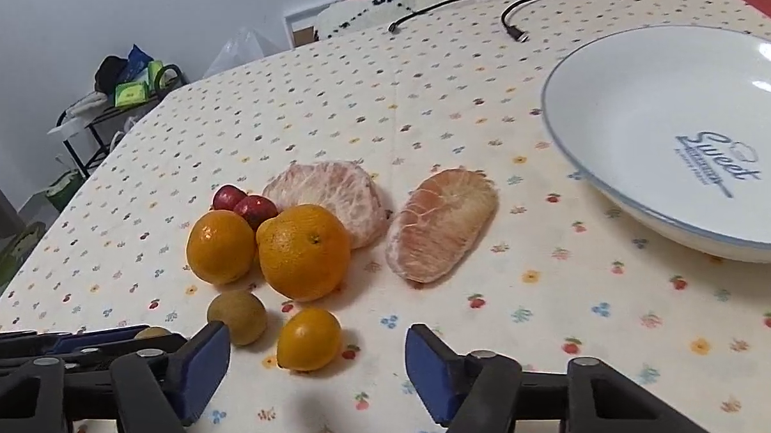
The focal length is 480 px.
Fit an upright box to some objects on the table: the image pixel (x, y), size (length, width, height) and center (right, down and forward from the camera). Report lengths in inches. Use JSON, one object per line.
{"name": "orange fruit", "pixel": [311, 339], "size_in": [1.0, 0.7, 0.8], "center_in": [-1.1, 2.1, 7.3]}
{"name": "peeled pomelo segment", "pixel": [438, 224], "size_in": [2.7, 1.1, 0.8], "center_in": [1.1, 0.2, 8.7]}

